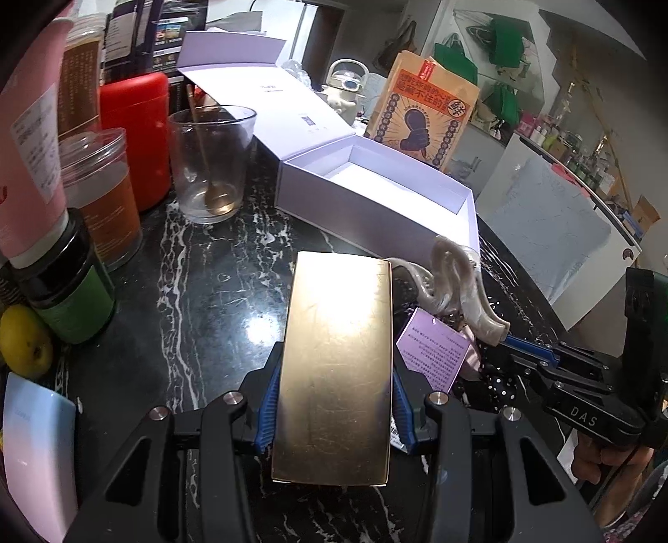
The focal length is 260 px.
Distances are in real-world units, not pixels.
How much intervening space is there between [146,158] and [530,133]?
200.3cm

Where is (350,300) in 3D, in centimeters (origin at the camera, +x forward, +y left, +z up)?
(10.7, -0.7, -0.8)

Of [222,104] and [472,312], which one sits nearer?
[472,312]

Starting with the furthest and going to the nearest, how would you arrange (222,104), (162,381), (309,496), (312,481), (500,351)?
(222,104) → (500,351) → (162,381) → (309,496) → (312,481)

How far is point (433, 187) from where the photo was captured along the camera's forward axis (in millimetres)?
391

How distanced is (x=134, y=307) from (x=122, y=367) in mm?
51

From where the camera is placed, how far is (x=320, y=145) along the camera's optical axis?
0.299m

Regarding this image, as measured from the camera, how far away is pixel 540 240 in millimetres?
680

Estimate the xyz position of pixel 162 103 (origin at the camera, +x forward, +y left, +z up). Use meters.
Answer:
(0.167, 0.172, 0.180)

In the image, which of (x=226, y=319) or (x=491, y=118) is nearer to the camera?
(x=226, y=319)

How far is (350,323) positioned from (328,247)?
164 millimetres

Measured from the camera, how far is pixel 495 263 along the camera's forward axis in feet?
1.112

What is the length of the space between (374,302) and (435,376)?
88 mm

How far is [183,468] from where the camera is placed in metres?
0.056

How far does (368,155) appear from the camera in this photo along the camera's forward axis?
0.404 meters

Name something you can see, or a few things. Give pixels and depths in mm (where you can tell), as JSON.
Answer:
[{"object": "spoon", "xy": [219, 201], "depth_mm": 223}, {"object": "flat gold box", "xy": [338, 359], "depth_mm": 95}, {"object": "open lilac box", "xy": [376, 196]}, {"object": "red canister", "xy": [134, 134]}, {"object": "printed paper bag", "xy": [422, 113], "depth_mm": 348}]

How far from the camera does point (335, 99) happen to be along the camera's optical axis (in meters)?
0.471

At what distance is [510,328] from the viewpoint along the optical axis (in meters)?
0.249
